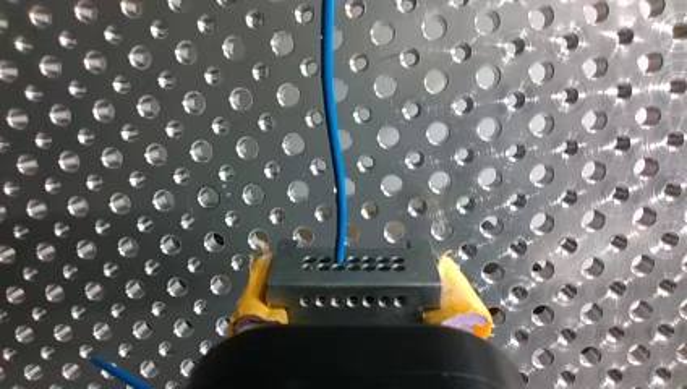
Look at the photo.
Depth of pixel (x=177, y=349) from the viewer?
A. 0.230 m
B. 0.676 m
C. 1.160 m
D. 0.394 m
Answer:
A.
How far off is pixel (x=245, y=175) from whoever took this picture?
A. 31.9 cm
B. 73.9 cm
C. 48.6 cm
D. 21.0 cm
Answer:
D.
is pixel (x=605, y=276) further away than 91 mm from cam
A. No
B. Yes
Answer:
B.
